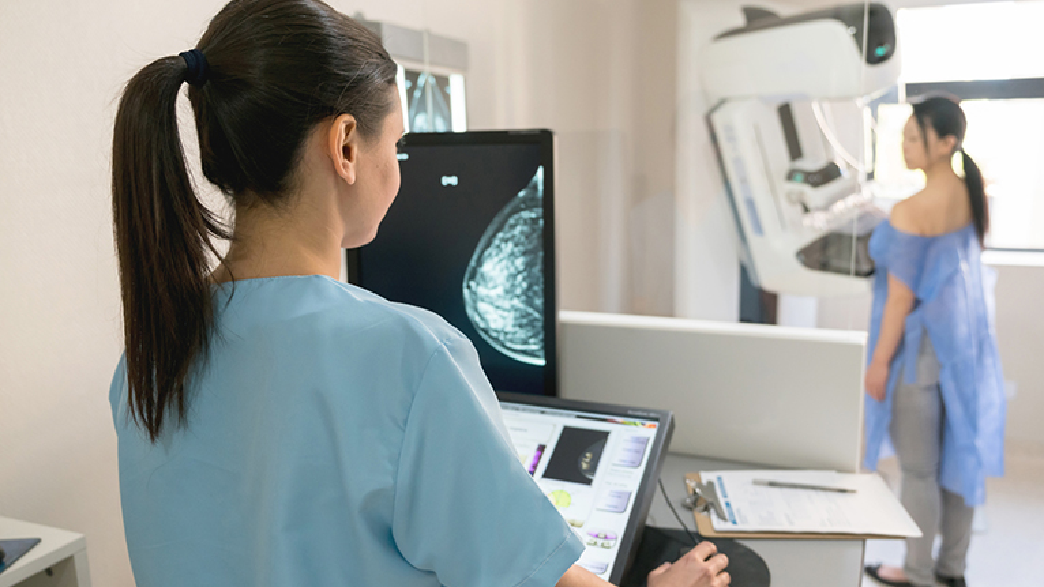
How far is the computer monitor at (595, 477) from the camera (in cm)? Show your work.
Edge pixels: (613, 405), (614, 584)
Real size: about 24.6 cm
Size in the image = sqrt((614 - 613)^2 + (584 - 405)^2) = 179 px
Focal length: about 740 px
Distance = focal length * real size / size in the image = 740 * 24.6 / 179 = 101.7 cm
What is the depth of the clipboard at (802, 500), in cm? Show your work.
Edge pixels: (686, 506), (903, 506)
Real size: about 30.7 cm
Size in the image = 903 - 686 = 217 px
Distance = focal length * real size / size in the image = 740 * 30.7 / 217 = 104.7 cm
